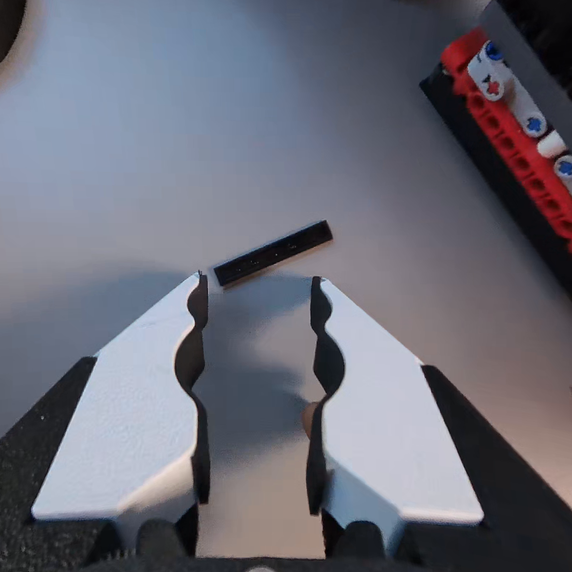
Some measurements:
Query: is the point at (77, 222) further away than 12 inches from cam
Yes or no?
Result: no
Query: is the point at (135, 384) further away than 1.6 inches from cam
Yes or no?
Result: yes
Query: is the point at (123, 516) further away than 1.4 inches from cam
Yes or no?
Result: yes
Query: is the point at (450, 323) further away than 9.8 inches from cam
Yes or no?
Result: no
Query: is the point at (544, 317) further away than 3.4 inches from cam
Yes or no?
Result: yes
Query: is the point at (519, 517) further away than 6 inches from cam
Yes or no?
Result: no
